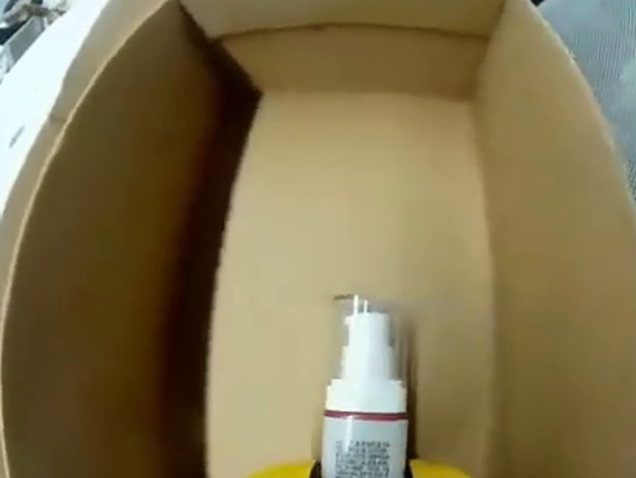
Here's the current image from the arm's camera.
- distance pixel <106, 197> to pixel <136, 245> (cm): 2.5
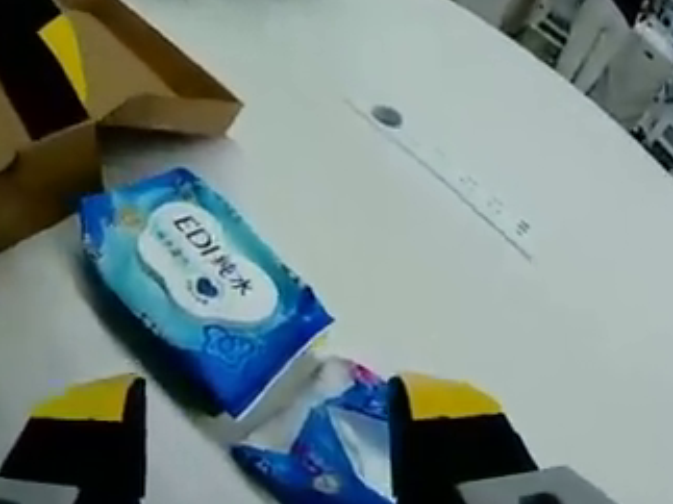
- distance the blue wipes pack at <203, 286> to the power strip at <442, 159> (cm): 34.6
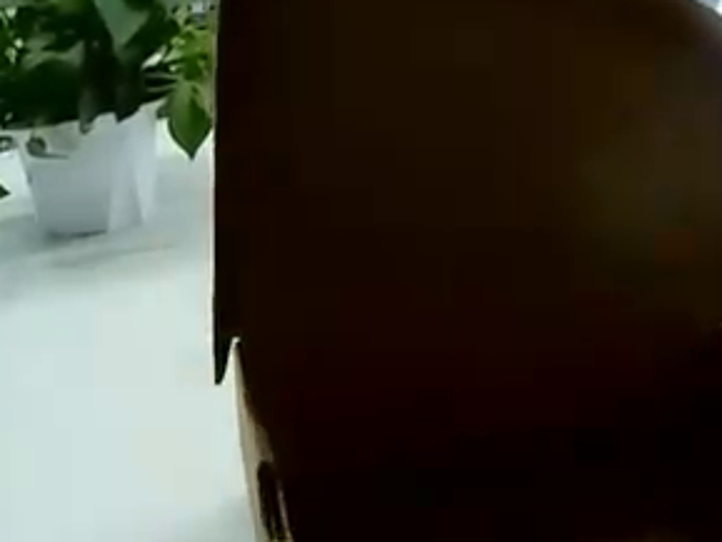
- distance pixel <183, 445> to pixel <186, 473> (cm): 2.0
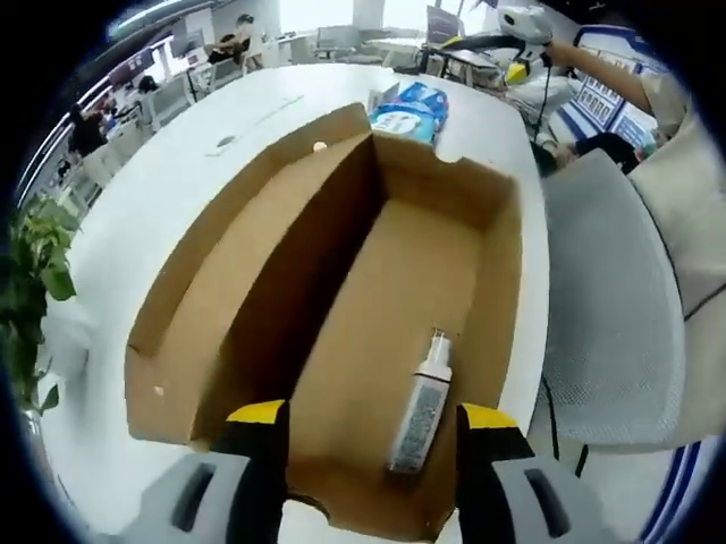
- distance the brown cardboard shoe box at <340, 340> to pixel <303, 417> (cm): 7.6
